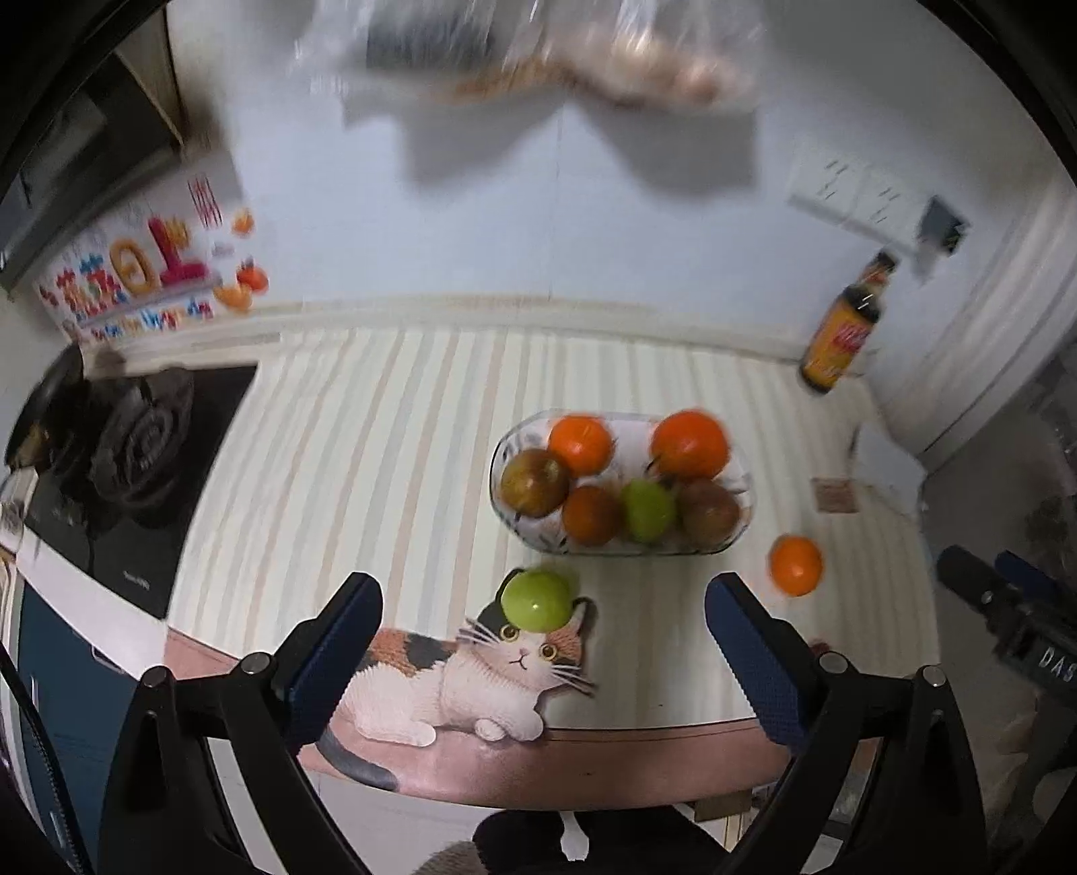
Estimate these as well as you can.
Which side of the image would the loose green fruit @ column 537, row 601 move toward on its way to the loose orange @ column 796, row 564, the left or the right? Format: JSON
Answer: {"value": "right"}
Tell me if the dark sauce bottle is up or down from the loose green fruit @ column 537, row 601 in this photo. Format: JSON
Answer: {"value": "up"}
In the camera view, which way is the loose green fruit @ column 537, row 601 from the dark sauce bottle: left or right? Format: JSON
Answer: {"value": "left"}
